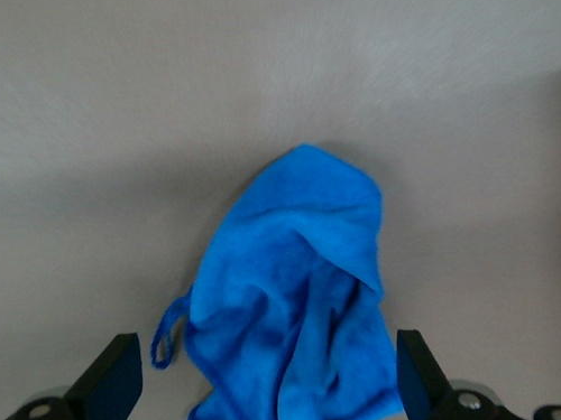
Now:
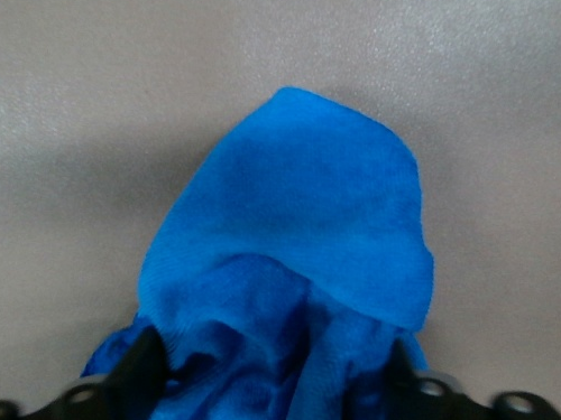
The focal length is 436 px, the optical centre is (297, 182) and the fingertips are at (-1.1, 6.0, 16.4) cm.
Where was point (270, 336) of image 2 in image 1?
[285, 296]
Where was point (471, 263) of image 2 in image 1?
[411, 253]
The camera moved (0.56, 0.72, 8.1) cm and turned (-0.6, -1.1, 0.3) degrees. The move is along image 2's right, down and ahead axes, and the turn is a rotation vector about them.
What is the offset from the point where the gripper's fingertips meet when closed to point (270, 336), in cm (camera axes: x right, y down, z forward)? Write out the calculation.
In image 1: (285, 296)
Lens distortion: small
Corrected for the turn = (285, 296) rotated by (0.6, 1.1, -0.3) degrees = (294, 291)
Disparity in y = 291 - 336 = -45 px
Pixels from centre = 291 - 182 = 109 px
Depth = (focal length * move down - pixels from centre * move ahead) / disparity = (436 * 0.72 - 109 * 8.1) / (-45) = (313.92 - 882.9) / (-45) = -568.98 / (-45) = 12.6 cm
Right of the camera = (x - centre x) * depth / focal length = (270 - 297) * 12.6 / 436 = -0.8 cm
Down from the camera = (y - centre y) * depth / focal length = (336 - 182) * 12.6 / 436 = 4.5 cm
Offset = (right, down, depth) - fingertips = (-0.8, 4.5, 12.6) - (-1.1, 6.0, 16.4) = (0.3, -1.5, -3.8) cm
Would the fingertips close on that exact spot? no
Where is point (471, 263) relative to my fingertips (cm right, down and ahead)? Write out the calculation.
In image 1: (411, 253)
Lens distortion: small
Corrected for the turn = (411, 253) rotated by (0.6, 1.1, -0.3) degrees = (420, 248)
Disparity in x = 420 - 471 = -51 px
Pixels from centre = 420 - 297 = 123 px
Depth = (focal length * move right - pixels from centre * move ahead) / disparity = (436 * 0.56 - 123 * 8.1) / (-51) = (244.16 - 996.3) / (-51) = -752.14 / (-51) = 14.7 cm
Right of the camera = (x - centre x) * depth / focal length = (471 - 297) * 14.7 / 436 = 5.9 cm
Down from the camera = (y - centre y) * depth / focal length = (263 - 182) * 14.7 / 436 = 2.7 cm
Offset = (right, down, depth) - fingertips = (5.9, 2.7, 14.7) - (-1.1, 6.0, 16.4) = (7.0, -3.3, -1.7) cm
Would the fingertips close on that exact spot? no
